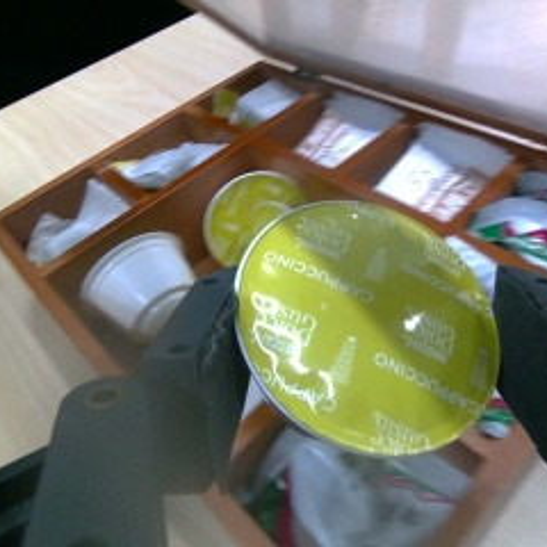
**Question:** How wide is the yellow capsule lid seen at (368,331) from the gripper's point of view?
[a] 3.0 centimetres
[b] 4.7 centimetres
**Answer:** b

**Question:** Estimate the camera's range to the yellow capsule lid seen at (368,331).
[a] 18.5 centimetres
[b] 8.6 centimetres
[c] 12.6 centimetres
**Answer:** b

